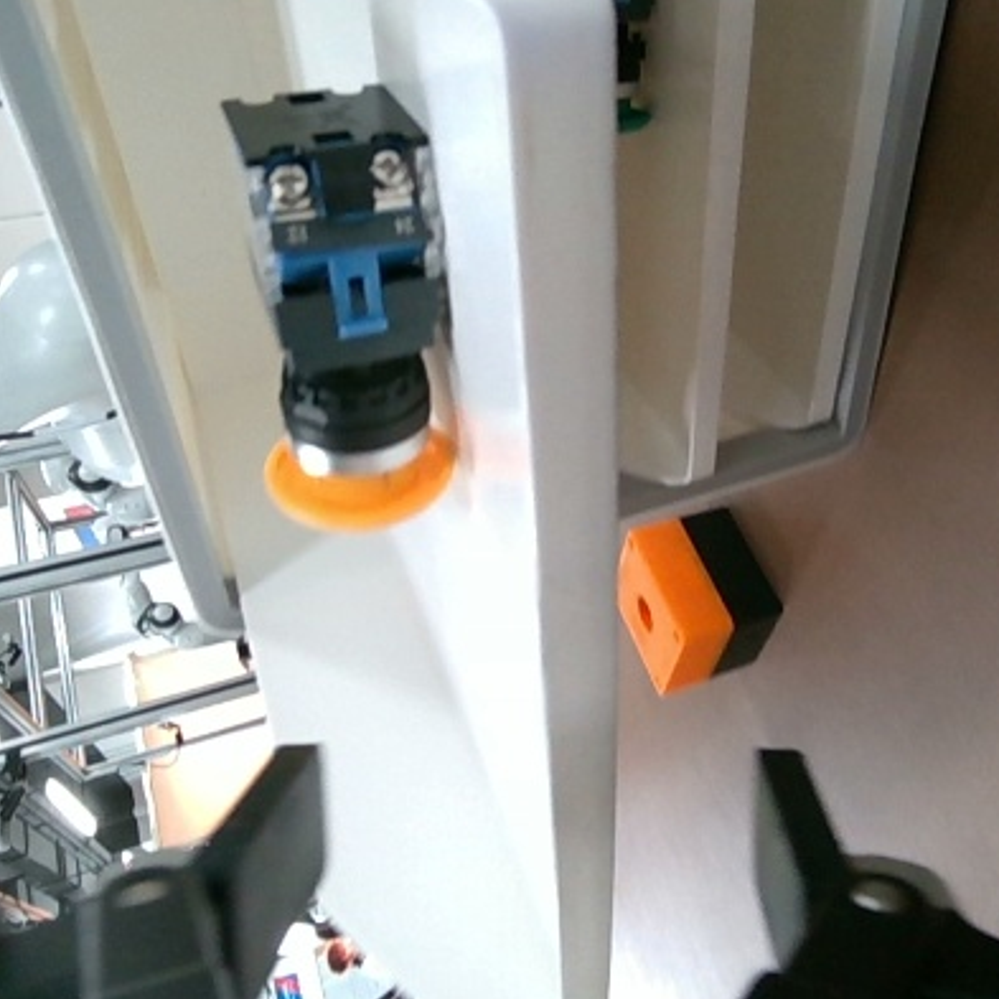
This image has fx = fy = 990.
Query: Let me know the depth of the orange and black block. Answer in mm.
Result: 560
